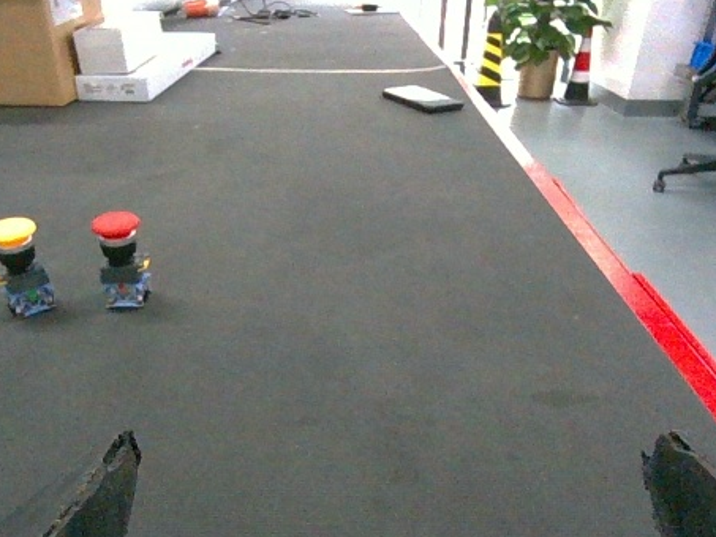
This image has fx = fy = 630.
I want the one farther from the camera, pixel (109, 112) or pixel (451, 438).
Pixel (109, 112)
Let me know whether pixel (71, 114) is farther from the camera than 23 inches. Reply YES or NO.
YES
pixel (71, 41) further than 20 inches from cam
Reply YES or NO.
YES
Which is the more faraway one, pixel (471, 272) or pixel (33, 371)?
Pixel (471, 272)
